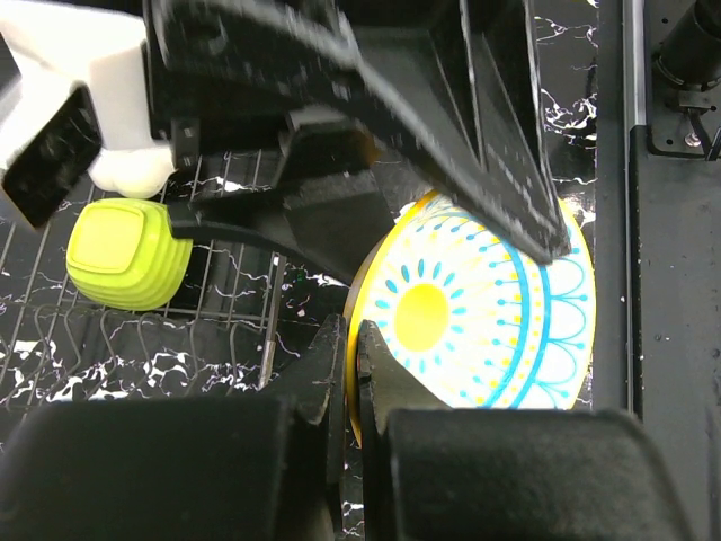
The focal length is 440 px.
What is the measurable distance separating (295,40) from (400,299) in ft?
0.328

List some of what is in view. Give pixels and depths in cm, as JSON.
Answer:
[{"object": "rack", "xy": [270, 325], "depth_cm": 40.3}, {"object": "patterned bowl", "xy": [473, 310], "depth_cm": 18.4}, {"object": "lime bowl", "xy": [127, 254], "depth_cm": 35.8}]

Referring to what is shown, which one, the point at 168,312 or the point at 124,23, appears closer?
the point at 124,23

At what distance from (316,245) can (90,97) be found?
0.099m

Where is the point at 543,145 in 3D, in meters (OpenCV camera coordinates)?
(0.055, -0.039, 0.131)

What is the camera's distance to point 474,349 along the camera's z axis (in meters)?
0.184

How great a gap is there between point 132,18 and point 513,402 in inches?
7.48

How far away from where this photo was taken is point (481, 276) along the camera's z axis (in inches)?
7.17

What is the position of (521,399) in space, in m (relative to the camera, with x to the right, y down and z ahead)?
(0.066, 0.052, 0.181)

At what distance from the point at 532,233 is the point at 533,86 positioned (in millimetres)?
44

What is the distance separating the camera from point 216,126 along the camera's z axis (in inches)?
6.90

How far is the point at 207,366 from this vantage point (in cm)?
39.7

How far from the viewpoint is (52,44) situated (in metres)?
0.121

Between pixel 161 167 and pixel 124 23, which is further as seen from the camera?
pixel 161 167

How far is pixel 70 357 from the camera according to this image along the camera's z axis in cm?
41.0

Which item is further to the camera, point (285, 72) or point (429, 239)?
point (429, 239)

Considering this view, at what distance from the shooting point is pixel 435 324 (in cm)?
18.0

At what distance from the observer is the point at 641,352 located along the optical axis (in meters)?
0.369
